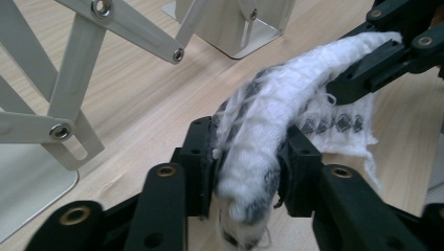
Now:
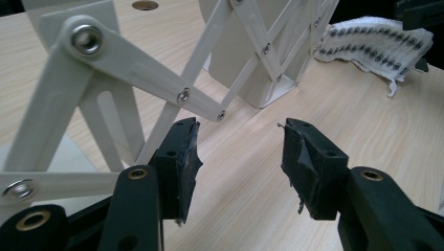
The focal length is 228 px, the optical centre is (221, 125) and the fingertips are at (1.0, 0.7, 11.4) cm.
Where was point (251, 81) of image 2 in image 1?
[221, 19]
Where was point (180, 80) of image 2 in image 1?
out of view
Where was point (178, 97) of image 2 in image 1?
[93, 9]
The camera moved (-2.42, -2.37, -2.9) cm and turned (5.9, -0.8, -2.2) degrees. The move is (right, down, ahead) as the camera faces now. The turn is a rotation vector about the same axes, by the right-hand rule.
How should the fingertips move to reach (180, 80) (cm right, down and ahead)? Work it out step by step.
In image 1: out of view, so can't triangulate
Depth by eye ≈ 11.7 cm
Right of the camera = (x − centre x) × depth ÷ focal length = (180 − 221) × 11.7 ÷ 228 = -2.1 cm
Down from the camera = (y − centre y) × depth ÷ focal length = (80 − 125) × 11.7 ÷ 228 = -2.3 cm
Offset = (right, down, depth) − fingertips = (-2.1, -2.3, 11.7) − (1.0, 0.7, 11.4) = (-3.1, -3.0, 0.3) cm
Between the fingers? no
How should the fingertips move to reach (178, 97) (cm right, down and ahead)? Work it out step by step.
In image 1: (93, 9)
Lens distortion: small
Without the rotation = (93, 9) rotated by (-5.9, 0.8, 2.2) degrees = (107, 33)
Parallax in x = 107 − 178 = -71 px
Pixels from centre = 107 − 221 = -114 px
Depth = (focal length × move right − pixels from centre × move ahead) ÷ parallax = (228 × (-2.42) − (-114) × (-2.9)) ÷ (-71) = (-551.76 − 330.6) ÷ (-71) = -882.36 ÷ (-71) = 12.4 cm
Right of the camera = (x − centre x) × depth ÷ focal length = (178 − 221) × 12.4 ÷ 228 = -2.3 cm
Down from the camera = (y − centre y) × depth ÷ focal length = (97 − 125) × 12.4 ÷ 228 = -1.5 cm
Offset = (right, down, depth) − fingertips = (-2.3, -1.5, 12.4) − (1.0, 0.7, 11.4) = (-3.3, -2.2, 1.0) cm
Between the fingers? no
